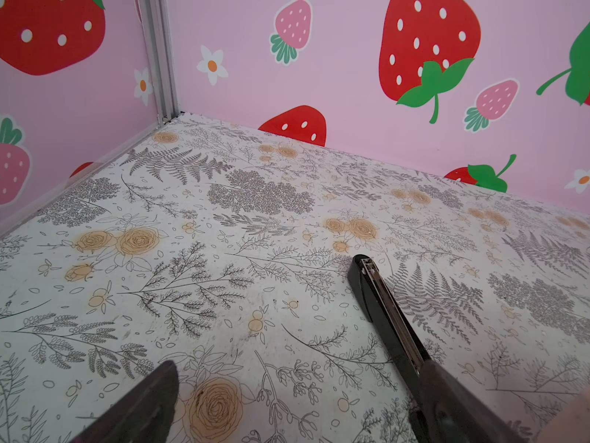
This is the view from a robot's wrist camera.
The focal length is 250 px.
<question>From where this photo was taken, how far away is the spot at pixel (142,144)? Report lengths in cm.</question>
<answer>The estimated depth of the spot at pixel (142,144) from the camera is 41.9 cm.</answer>
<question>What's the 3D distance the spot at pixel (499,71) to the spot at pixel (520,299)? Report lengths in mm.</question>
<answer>Between the spot at pixel (499,71) and the spot at pixel (520,299), the distance is 392 mm.</answer>
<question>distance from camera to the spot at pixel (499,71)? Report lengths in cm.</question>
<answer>From the viewpoint of this photo, the spot at pixel (499,71) is 45.8 cm away.</answer>
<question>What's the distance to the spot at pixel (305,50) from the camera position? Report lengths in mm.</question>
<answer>The range from the camera to the spot at pixel (305,50) is 486 mm.</answer>
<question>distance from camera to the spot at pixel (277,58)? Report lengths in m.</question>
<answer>Along the camera's viewing axis, the spot at pixel (277,58) is 0.499 m out.</answer>
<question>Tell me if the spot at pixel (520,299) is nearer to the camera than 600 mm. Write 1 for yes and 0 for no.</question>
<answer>1</answer>
